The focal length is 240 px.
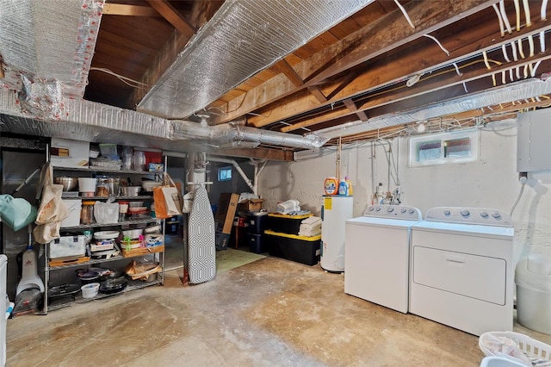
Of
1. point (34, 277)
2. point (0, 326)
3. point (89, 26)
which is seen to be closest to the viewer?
point (89, 26)

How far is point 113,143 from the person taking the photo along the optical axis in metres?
2.84

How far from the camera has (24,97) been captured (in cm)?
174

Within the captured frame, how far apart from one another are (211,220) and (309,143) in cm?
185

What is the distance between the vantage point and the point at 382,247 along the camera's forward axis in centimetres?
274

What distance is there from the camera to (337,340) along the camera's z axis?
2.10m

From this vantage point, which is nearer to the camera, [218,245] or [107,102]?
[107,102]

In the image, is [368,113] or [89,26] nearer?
[89,26]

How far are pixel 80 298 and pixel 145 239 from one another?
2.90 ft

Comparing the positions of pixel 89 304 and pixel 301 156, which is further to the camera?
pixel 301 156

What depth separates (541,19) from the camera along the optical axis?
1.17 metres

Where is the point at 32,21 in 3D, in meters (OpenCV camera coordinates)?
(-1.08, -0.72, 1.05)

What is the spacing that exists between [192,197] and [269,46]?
2570mm

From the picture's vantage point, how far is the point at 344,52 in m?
1.62

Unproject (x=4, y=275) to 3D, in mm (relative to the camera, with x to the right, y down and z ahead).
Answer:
(-1967, 666, 1726)

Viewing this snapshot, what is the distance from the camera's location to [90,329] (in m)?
2.23

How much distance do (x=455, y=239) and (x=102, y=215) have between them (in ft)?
12.8

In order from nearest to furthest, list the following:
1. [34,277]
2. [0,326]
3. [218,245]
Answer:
[0,326] → [34,277] → [218,245]

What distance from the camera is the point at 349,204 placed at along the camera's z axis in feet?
12.5

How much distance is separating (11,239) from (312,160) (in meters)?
4.51

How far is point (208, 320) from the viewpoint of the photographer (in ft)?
7.79

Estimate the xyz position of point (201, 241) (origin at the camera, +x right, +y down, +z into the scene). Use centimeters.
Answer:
(-104, 82, 334)

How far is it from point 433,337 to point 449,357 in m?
0.28
